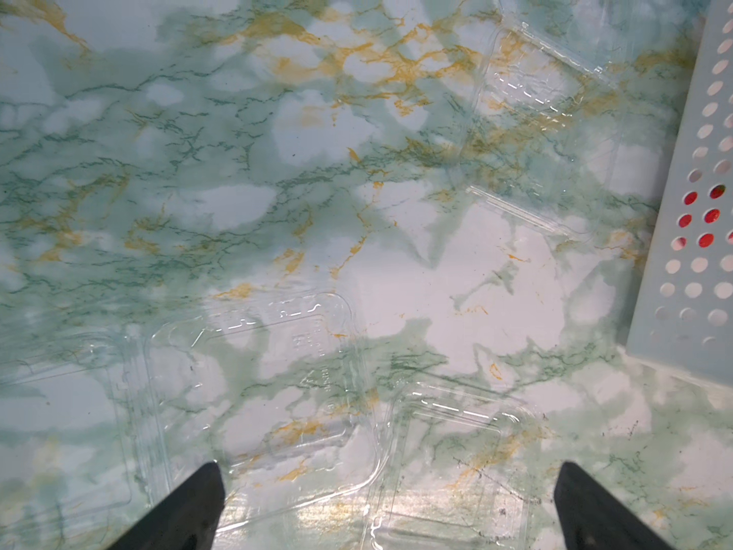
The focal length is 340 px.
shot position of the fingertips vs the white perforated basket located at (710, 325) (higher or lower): lower
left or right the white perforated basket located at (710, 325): right
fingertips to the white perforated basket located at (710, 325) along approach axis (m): 0.10
